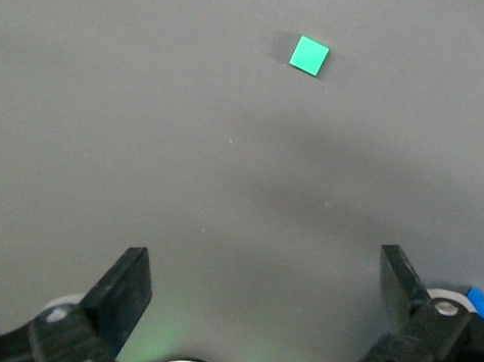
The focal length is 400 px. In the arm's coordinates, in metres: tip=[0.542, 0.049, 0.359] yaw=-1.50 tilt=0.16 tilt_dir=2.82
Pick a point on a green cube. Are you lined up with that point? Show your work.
Green cube: pixel (309, 56)
Where the gripper would land: (300, 104)
Gap right in the picture: about 0.014 m
Gap up in the picture: about 0.063 m
Picture right, in the arm's axes = (cos(yaw), sin(yaw)) = (cos(-1.50), sin(-1.50)) = (0.071, -0.997)
Picture up, in the arm's axes = (-sin(yaw), cos(yaw)) = (0.997, 0.071)
Move = gap right * picture right + gap up * picture up = 0.014 * (0.071, -0.997) + 0.063 * (0.997, 0.071) = (0.064, -0.009) m
New position = tip + move = (0.542, 0.049) + (0.064, -0.009) = (0.606, 0.040) m
Distance to move = sqrt(0.064^2 + (-0.009)^2) = 0.065 m
Lined up (within 0.02 m)? 0.065 >= 0.02, so no
